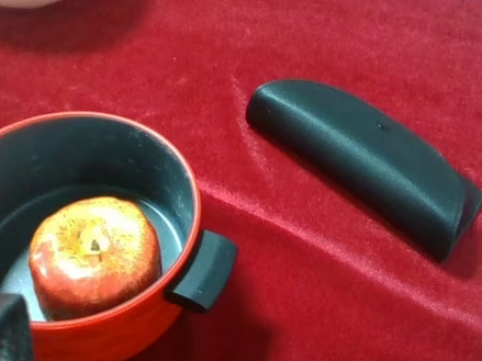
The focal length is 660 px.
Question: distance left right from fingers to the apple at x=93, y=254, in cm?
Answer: Left 8.8 cm

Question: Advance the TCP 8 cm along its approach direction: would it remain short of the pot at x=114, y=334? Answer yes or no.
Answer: Yes

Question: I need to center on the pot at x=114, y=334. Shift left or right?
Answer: Left

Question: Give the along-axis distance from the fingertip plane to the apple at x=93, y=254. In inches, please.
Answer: 8.1 in

